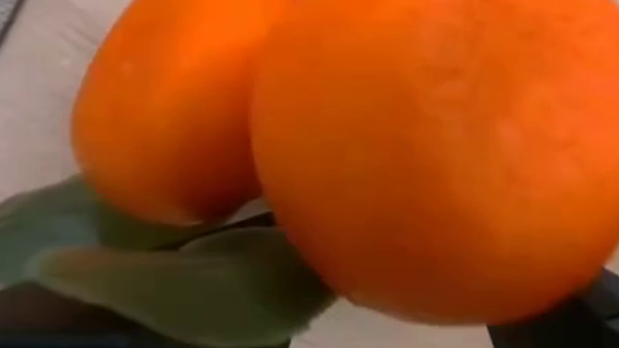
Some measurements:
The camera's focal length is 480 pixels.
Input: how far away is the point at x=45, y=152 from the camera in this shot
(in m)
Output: 0.09
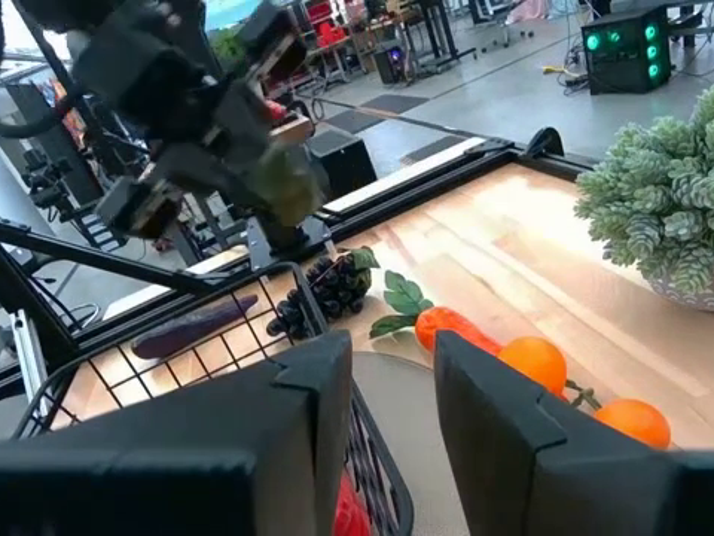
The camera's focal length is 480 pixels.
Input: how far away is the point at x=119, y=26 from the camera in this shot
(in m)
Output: 0.27
